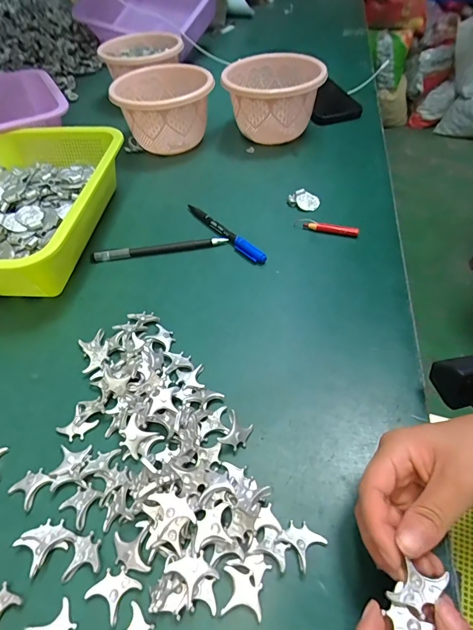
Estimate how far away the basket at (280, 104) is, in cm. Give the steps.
Opposite edges: (220, 78), (327, 78)
Real size: about 16.3 cm
Apparent size = 327 - 220 = 107 px
Focal length: about 370 px
Depth = focal length * real size / apparent size = 370 * 16.3 / 107 = 56.4 cm
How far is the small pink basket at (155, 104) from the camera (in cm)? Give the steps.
Opposite edges: (108, 89), (213, 89)
Real size: about 15.8 cm
Apparent size = 213 - 108 = 105 px
Depth = focal length * real size / apparent size = 370 * 15.8 / 105 = 55.7 cm
